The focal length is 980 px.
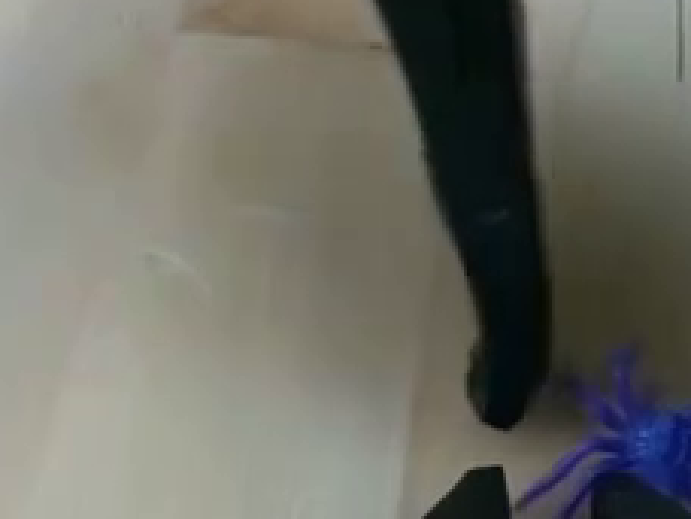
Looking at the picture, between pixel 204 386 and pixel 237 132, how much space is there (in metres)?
0.041

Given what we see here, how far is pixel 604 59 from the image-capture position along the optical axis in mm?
149

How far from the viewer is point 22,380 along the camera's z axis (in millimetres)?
123

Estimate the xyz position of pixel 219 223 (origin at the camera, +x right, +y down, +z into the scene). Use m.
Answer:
(-0.016, -0.005, 0.135)

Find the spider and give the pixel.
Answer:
(659, 441)

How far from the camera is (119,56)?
0.509 feet

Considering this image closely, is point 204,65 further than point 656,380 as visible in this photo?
Yes

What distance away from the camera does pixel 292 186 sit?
138mm

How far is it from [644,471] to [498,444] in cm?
1.7

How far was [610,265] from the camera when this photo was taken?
127mm

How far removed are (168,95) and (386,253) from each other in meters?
0.043

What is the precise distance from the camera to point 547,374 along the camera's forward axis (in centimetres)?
11.5

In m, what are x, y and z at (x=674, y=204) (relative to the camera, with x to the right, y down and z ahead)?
(0.045, -0.008, 0.132)

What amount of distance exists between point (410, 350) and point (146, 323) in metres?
0.033

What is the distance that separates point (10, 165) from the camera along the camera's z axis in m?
0.144

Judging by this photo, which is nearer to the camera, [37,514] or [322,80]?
[37,514]

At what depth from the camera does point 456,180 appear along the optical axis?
105 millimetres

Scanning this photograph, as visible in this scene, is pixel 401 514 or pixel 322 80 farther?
pixel 322 80
